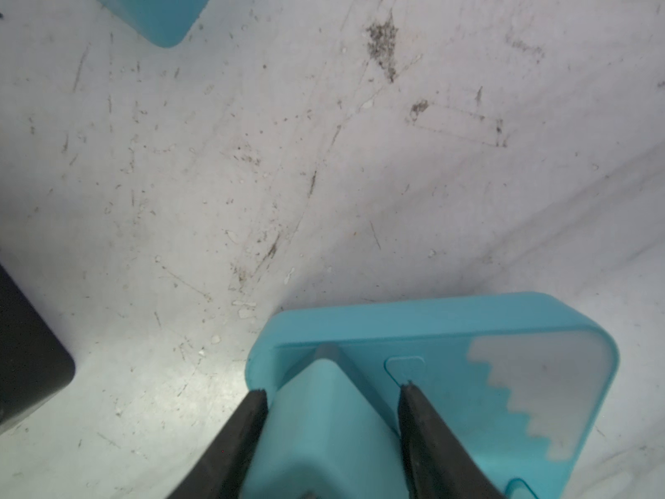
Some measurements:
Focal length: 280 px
**Question:** Is the strip at pixel (x=454, y=329) on the gripper's right or left side?
**Answer:** right

